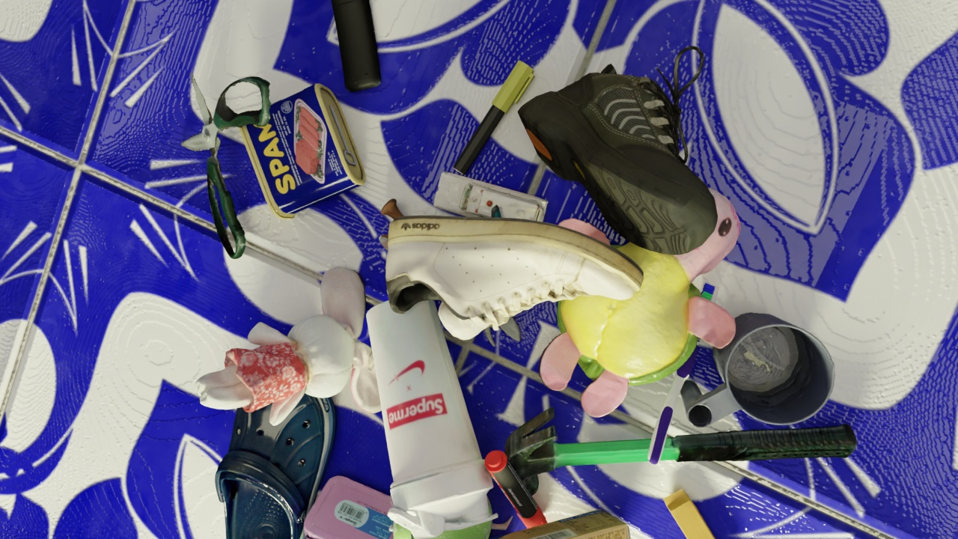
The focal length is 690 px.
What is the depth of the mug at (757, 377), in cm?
61.3
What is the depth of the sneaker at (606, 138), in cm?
59.6
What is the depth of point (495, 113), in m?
0.679
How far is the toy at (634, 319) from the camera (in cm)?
63.6
